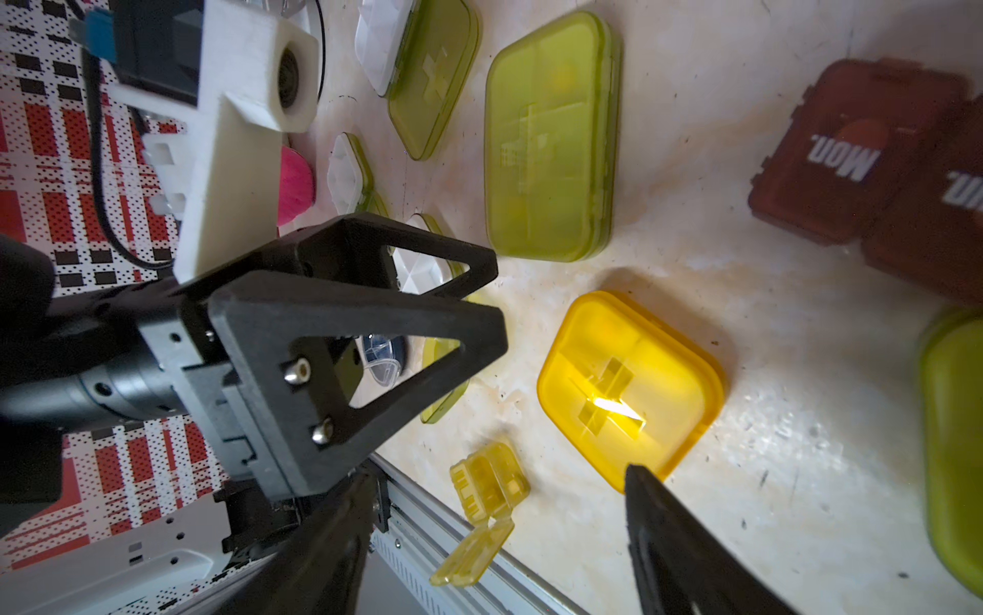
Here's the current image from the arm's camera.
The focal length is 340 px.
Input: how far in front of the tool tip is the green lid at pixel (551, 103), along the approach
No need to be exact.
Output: 4 inches
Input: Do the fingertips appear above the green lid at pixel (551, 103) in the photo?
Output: no
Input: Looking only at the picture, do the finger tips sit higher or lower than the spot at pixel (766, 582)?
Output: higher
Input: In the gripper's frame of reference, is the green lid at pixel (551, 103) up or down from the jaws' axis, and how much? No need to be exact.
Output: 4 inches up
